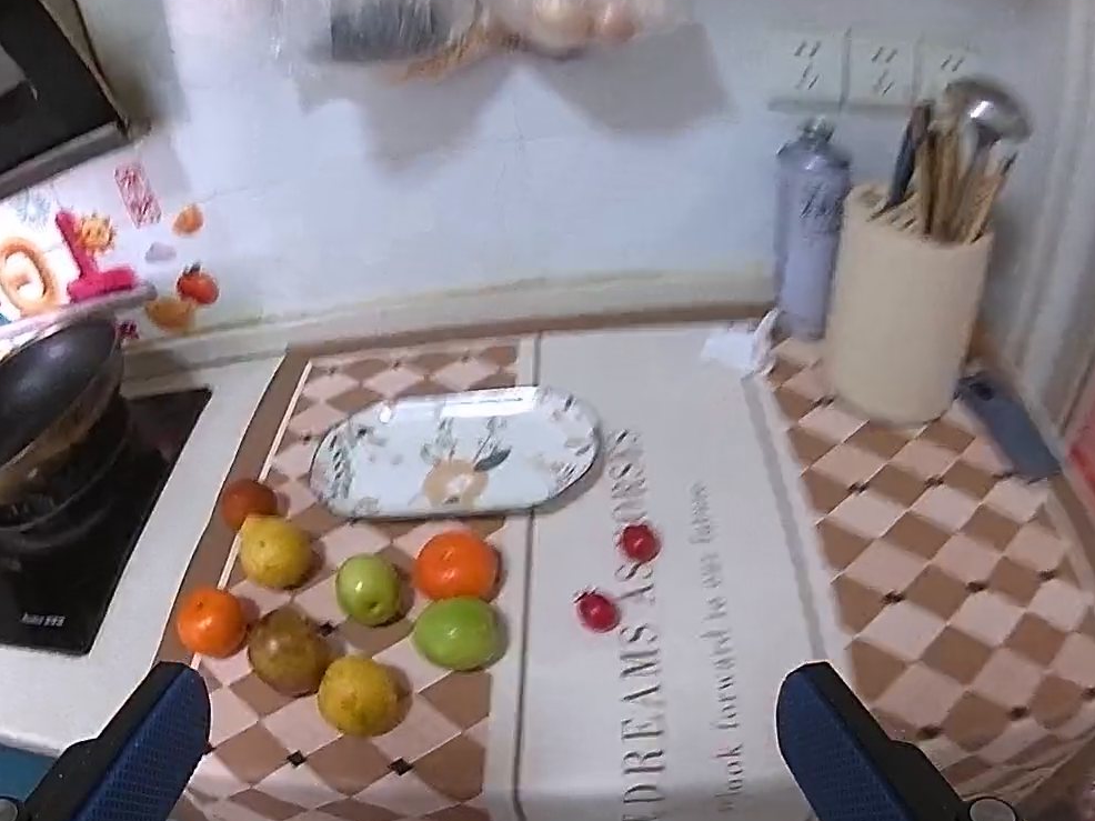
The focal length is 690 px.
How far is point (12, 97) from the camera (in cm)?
51.7
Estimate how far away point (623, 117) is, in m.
0.630
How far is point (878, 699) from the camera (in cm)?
41.8
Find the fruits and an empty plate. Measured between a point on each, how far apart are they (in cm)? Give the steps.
Fruits: pixel (355, 607), depth: about 52.2 cm
Empty plate: pixel (459, 453), depth: about 66.1 cm
Offset across the image: about 14.4 cm
Depth offset = 66.1 - 52.2 = 13.9 cm
Total distance = sqrt(offset across the image^2 + depth offset^2) = sqrt(14.4^2 + 13.9^2) = 20.0 cm
